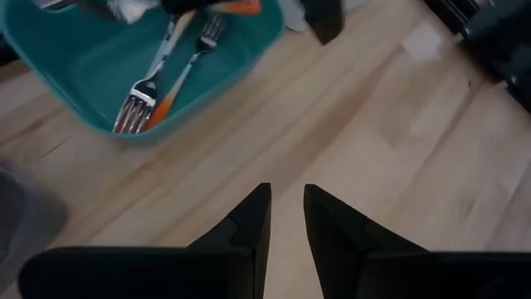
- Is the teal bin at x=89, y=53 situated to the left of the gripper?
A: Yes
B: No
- A: Yes
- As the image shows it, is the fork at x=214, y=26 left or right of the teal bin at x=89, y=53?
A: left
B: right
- B: right
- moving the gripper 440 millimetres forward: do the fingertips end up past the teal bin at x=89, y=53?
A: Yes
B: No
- A: Yes
